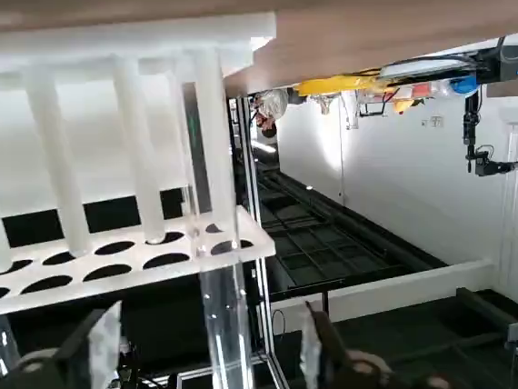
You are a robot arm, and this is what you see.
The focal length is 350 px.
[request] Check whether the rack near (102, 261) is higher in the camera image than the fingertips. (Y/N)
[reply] Y
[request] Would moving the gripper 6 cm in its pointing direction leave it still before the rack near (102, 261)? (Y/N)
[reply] N
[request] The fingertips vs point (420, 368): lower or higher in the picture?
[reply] higher
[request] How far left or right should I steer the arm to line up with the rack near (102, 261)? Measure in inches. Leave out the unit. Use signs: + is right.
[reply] -2.3
